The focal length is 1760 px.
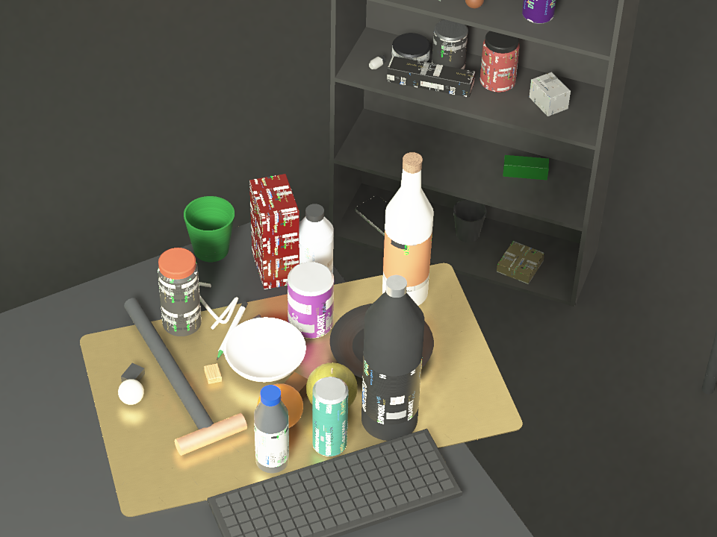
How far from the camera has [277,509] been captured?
2593mm

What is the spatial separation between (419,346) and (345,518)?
0.276m

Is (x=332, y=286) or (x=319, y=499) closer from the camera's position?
(x=319, y=499)

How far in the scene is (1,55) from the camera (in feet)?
15.272

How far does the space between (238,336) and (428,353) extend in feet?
1.002

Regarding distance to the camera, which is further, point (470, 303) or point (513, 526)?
point (470, 303)

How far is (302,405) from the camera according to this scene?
2.698 m

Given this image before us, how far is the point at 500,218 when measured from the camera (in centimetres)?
424.0

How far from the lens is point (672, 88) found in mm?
4616

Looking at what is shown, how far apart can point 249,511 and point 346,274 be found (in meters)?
1.583

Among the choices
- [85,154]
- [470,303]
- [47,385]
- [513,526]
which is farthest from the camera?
[85,154]

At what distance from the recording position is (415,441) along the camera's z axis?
2689 millimetres

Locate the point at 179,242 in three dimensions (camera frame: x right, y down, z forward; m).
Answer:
(-0.427, -0.063, 4.192)

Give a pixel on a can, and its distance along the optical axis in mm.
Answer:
(329, 416), 2608 mm

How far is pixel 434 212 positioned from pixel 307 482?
1718 mm

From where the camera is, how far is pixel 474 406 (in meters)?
2.757

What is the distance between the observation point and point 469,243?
4.193 meters

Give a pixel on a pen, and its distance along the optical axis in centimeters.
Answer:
(233, 326), 285.0 centimeters

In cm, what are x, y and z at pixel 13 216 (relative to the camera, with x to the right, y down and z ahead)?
(-83.4, -12.5, 424.0)
